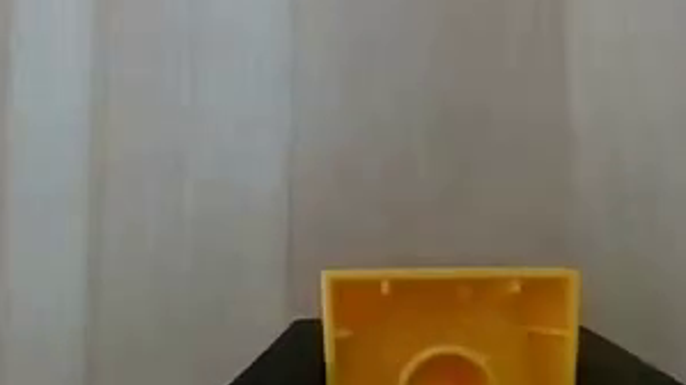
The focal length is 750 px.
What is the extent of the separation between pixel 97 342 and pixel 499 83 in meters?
0.081

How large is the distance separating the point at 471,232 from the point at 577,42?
39mm

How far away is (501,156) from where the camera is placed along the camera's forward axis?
0.421ft

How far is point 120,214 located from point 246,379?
2.00 inches

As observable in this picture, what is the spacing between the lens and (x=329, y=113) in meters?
0.128

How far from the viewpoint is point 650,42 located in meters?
0.132

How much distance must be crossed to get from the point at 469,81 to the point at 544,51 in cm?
1.5

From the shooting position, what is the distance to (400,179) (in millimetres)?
127

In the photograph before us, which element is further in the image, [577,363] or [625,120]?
[625,120]

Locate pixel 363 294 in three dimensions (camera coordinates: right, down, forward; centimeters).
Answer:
(0.3, 1.4, 10.1)

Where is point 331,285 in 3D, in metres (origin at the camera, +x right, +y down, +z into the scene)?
(-0.002, 0.013, 0.100)

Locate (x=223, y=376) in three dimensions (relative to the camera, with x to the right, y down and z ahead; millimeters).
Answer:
(-20, 31, 121)

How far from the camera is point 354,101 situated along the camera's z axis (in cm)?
12.8

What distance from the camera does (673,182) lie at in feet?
0.424

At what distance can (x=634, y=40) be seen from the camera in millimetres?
132

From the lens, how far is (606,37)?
13.2 cm

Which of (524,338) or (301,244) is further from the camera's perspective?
(301,244)

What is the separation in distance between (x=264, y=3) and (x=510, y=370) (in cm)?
7.4

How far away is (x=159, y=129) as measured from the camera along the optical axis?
12.6cm

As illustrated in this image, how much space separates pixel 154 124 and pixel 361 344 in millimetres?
54

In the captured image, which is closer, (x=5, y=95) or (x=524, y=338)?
(x=524, y=338)
